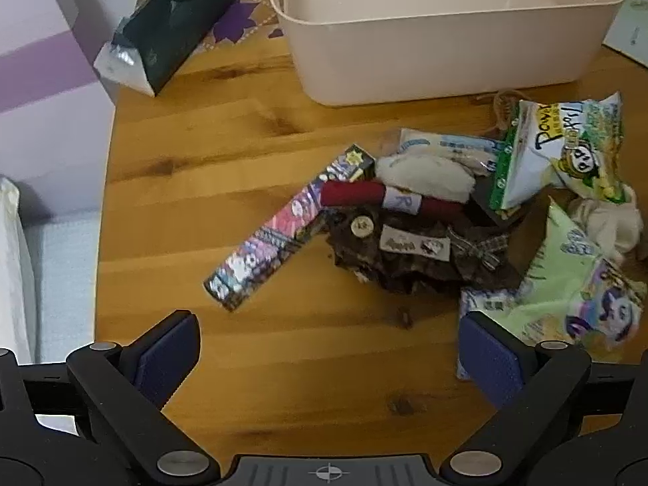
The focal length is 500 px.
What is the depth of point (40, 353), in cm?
73.8
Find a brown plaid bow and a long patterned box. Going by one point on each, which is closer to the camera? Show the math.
Brown plaid bow: at (419, 254), depth ≈ 33.2 cm
Long patterned box: at (289, 228), depth ≈ 37.0 cm
Compare the depths: 33.2 < 37.0
Answer: brown plaid bow
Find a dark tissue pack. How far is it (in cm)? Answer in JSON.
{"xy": [173, 22], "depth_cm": 46.4}
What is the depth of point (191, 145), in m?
0.44
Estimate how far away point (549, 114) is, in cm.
32.8
